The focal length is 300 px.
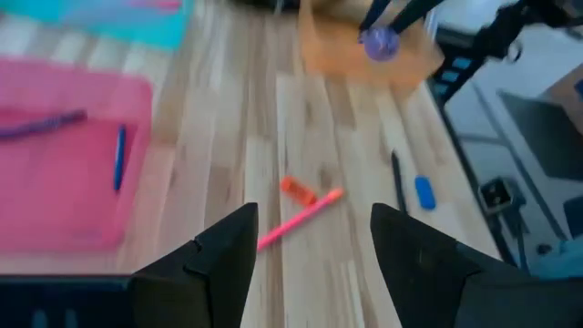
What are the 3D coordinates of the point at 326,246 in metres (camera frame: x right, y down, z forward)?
(0.040, 0.096, 0.355)

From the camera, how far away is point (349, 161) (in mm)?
438

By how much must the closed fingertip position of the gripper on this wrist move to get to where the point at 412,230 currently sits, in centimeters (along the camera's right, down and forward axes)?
(2.3, -0.1, -2.7)

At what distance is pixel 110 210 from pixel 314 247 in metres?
0.23

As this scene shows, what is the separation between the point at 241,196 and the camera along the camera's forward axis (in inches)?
14.27

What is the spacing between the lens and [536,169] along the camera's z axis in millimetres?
1965

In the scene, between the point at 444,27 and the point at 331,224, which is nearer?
the point at 331,224

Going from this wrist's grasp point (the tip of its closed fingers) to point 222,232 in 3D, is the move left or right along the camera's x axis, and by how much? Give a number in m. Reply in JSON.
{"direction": "left", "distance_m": 0.029}

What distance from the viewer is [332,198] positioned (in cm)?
38.6

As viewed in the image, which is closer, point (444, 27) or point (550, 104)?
point (444, 27)

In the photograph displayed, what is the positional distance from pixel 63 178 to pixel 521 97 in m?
3.12

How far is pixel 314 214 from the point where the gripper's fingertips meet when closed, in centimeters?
26.9

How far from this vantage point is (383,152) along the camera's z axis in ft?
1.53

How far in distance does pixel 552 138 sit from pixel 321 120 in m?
2.65

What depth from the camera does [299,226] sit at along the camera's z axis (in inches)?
14.18

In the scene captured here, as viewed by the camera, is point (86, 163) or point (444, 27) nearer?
point (86, 163)

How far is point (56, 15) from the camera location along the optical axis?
0.42 metres

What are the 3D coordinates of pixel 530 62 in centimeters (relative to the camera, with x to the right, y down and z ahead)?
(224.4, -98.7, 276.0)

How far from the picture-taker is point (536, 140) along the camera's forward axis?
7.105 feet

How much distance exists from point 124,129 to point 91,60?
0.448 feet

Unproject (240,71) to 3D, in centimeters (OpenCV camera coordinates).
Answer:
(-8.6, -15.6, 48.3)

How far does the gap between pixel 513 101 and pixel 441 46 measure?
2239 millimetres

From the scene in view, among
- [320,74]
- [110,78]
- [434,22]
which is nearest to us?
[110,78]

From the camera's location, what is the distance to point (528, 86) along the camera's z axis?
2627 mm

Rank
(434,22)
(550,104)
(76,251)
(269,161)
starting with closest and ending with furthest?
1. (76,251)
2. (269,161)
3. (434,22)
4. (550,104)

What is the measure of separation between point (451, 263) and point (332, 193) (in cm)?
32.4

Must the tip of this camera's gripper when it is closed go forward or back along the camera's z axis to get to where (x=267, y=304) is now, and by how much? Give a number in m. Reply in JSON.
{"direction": "forward", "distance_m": 0.194}
